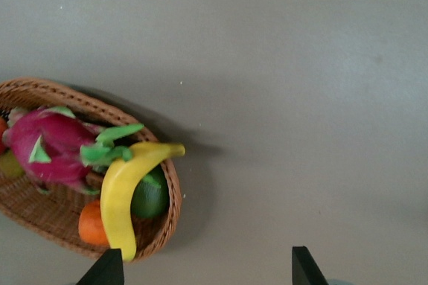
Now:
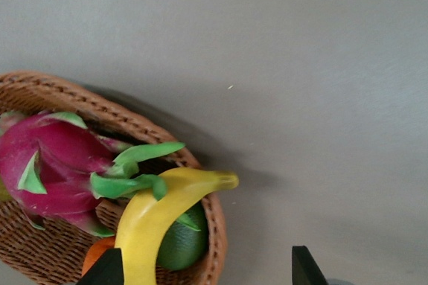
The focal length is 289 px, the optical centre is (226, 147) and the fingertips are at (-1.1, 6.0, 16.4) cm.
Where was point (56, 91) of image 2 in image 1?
[51, 92]
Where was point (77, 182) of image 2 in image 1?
[70, 156]
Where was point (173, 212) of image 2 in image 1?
[139, 172]
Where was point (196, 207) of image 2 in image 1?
[158, 170]
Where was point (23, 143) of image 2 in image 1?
[30, 130]
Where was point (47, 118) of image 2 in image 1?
[46, 112]
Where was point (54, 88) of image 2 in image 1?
[49, 90]
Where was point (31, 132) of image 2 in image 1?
[35, 122]
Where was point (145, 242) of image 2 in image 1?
[121, 194]
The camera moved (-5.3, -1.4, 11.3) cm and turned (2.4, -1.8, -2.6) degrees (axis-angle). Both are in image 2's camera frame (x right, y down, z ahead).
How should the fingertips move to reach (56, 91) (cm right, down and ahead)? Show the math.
Match in image 1: (51, 92)
Lens distortion: small, but the parallax is too slight for a reliable depth
Estimated depth ≈ 28.4 cm
Right of the camera ≈ -16.9 cm
Down from the camera ≈ -5.6 cm
Offset = (right, down, depth) − fingertips = (-16.9, -5.6, 28.4) − (-1.1, 6.0, 16.4) = (-15.8, -11.6, 12.0) cm
Between the fingers? no
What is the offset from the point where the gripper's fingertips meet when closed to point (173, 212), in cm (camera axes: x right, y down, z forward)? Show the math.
Match in image 1: (139, 172)
Lens distortion: small
Without the rotation = (139, 172) rotated by (-2.4, 1.8, 2.6) degrees = (147, 180)
Shift in y = 180 − 212 = -32 px
Pixels from centre = 180 − 147 = 33 px
Depth = (focal length × move down − pixels from centre × move ahead) ÷ shift = (289 × (-1.4) − 33 × 11.3) ÷ (-32) = (-404.6 − 372.9) ÷ (-32) = -777.5 ÷ (-32) = 24.3 cm
Right of the camera = (x − centre x) × depth ÷ focal length = (173 − 226) × 24.3 ÷ 289 = -4.5 cm
Down from the camera = (y − centre y) × depth ÷ focal length = (212 − 147) × 24.3 ÷ 289 = 5.5 cm
Offset = (right, down, depth) − fingertips = (-4.5, 5.5, 24.3) − (-1.1, 6.0, 16.4) = (-3.4, -0.5, 7.9) cm
Between the fingers? no
